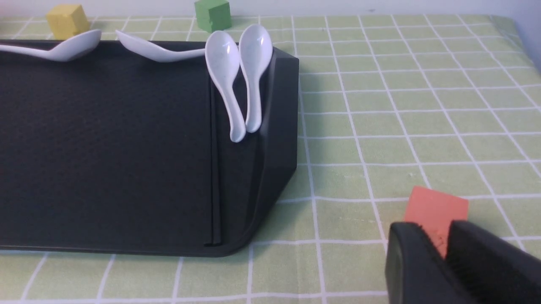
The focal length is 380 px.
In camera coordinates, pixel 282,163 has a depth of 308 millimeters.
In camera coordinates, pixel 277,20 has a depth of 572 millimeters.
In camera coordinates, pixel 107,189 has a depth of 319 millimeters.
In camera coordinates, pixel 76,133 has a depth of 372 millimeters.
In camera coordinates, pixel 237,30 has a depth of 548 millimeters.
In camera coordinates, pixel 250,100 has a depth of 392 millimeters.
